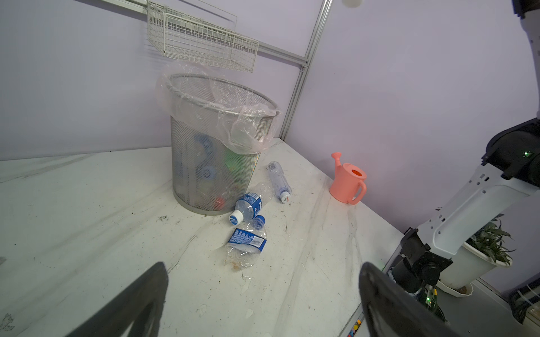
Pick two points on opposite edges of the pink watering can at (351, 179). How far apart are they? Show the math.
Physical size ≈ 10.4 cm
Opposite edges: (335, 178), (364, 180)
Apparent size = √((364 - 335)² + (180 - 178)²) = 29 px
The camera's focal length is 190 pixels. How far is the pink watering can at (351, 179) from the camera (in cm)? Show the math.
Depth = focal length × physical size / apparent size = 190 × 10.4 / 29 = 68.1 cm
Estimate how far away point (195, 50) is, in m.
0.63
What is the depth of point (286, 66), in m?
0.91
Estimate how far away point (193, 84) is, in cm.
50.8
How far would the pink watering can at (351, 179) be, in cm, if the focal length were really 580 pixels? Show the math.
Depth = focal length × physical size / apparent size = 580 × 10.4 / 29 = 208.0 cm
